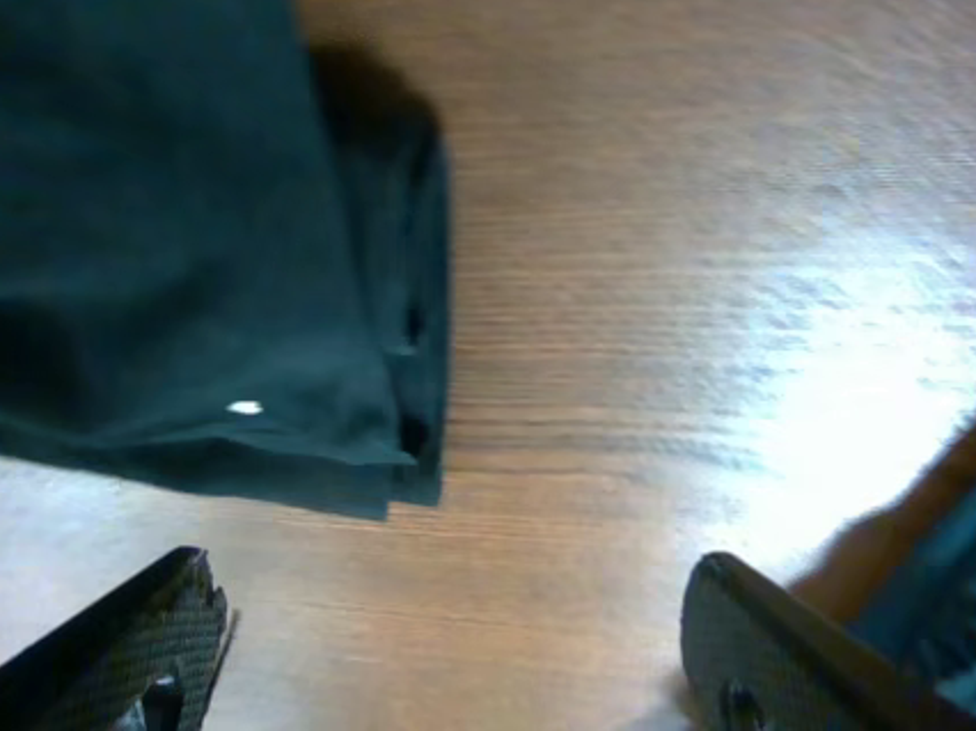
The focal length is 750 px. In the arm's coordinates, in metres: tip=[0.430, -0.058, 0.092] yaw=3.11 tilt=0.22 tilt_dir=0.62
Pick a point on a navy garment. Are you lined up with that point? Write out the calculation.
Navy garment: at (85, 234)
Where the gripper would land: (524, 242)
Gap right in the image ≈ -0.116 m
Gap up in the image ≈ -0.008 m
Image right, in the arm's axes = (cos(yaw), sin(yaw)) = (cos(3.11), sin(3.11)) = (-1.000, 0.032)
Image up, in the arm's axes = (-sin(yaw), cos(yaw)) = (-0.032, -1.000)
Move = gap right × image right + gap up × image up = -0.116 × (-1.000, 0.032) + (-0.008) × (-0.032, -1.000) = (0.116, 0.004) m
Goal = tip + move = (0.430, -0.058) + (0.116, 0.004) = (0.546, -0.054) m
Distance to move = √(0.116² + 0.004²) = 0.116 m
Lined up (within 0.02 m)? 0.116 ≥ 0.02, so no
